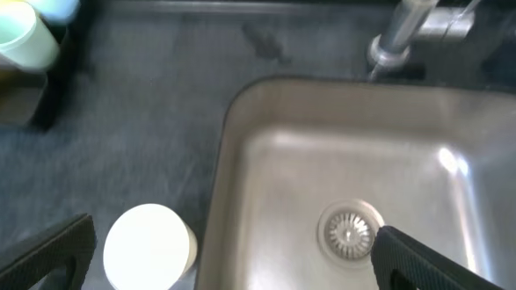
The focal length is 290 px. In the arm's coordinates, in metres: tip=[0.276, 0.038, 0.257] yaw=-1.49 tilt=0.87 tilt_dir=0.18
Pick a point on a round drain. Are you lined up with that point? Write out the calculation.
Round drain: at (351, 231)
Going straight down, the gripper lands at: (260, 243)
Error right in the picture ≈ 0.147 m
Error up in the picture ≈ 0.022 m
Picture right, in the arm's axes = (cos(yaw), sin(yaw)) = (cos(-1.49), sin(-1.49)) = (0.081, -0.997)
Picture up, in the arm's axes = (-sin(yaw), cos(yaw)) = (0.997, 0.081)
Move = error right × picture right + error up × picture up = 0.147 × (0.081, -0.997) + 0.022 × (0.997, 0.081) = (0.034, -0.145) m
Goal = tip + move = (0.276, 0.038) + (0.034, -0.145) = (0.310, -0.107) m
Length of the move = √(0.034² + (-0.145)²) = 0.149 m
Lined up (within 0.02 m)? 0.149 ≥ 0.02, so no
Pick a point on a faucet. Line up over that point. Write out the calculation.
Faucet: at (402, 30)
Going straight down, the gripper lands at: (260, 243)
Error right in the picture ≈ 0.179 m
Error up in the picture ≈ 0.249 m
Picture right, in the arm's axes = (cos(yaw), sin(yaw)) = (cos(-1.49), sin(-1.49)) = (0.081, -0.997)
Picture up, in the arm's axes = (-sin(yaw), cos(yaw)) = (0.997, 0.081)
Move = error right × picture right + error up × picture up = 0.179 × (0.081, -0.997) + 0.249 × (0.997, 0.081) = (0.263, -0.158) m
Goal = tip + move = (0.276, 0.038) + (0.263, -0.158) = (0.539, -0.120) m
Length of the move = √(0.263² + (-0.158)²) = 0.307 m
Lined up before the move (within 0.02 m)? 0.307 ≥ 0.02, so no
